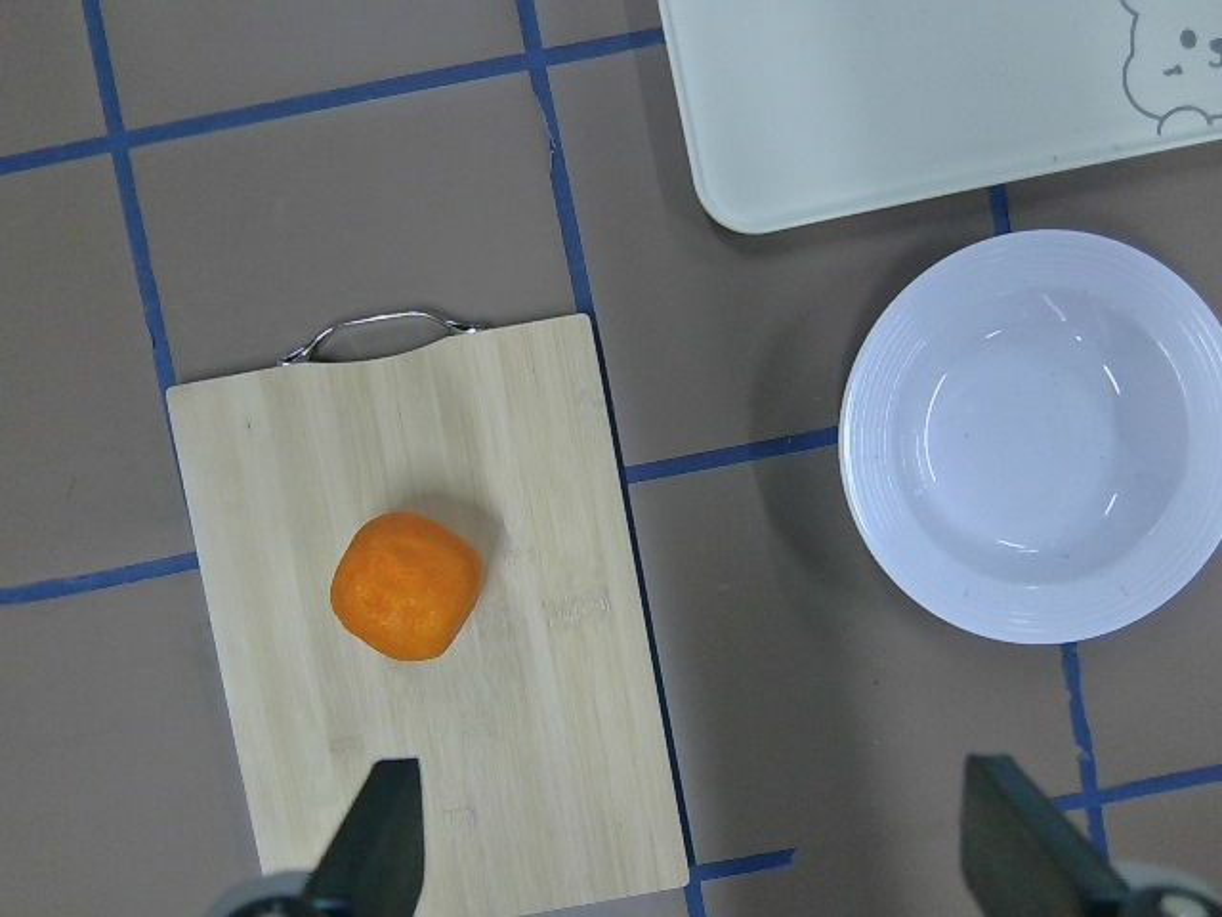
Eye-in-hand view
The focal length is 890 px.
**Question:** To set a cup down right next to the orange at [409, 577], which side of the image should it go on, right or left?
**Answer:** Left

**Question:** If an object at the centre and the orange at [409, 577] were listed from right to left, would the orange at [409, 577] be listed after or before the centre object?
**Answer:** After

